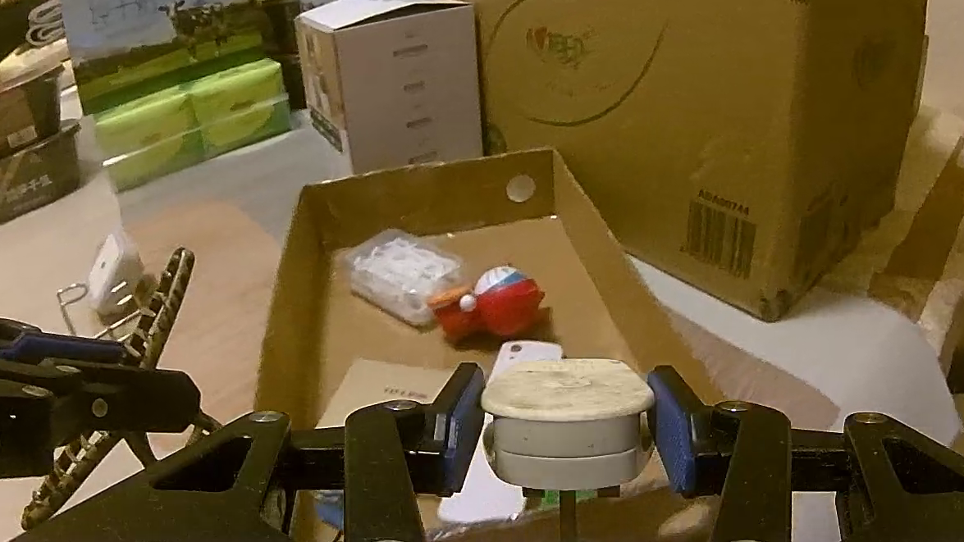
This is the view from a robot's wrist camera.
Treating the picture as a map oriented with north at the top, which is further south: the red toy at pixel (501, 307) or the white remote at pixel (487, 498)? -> the white remote
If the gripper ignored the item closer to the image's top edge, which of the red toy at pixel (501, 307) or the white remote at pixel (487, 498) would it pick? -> the white remote
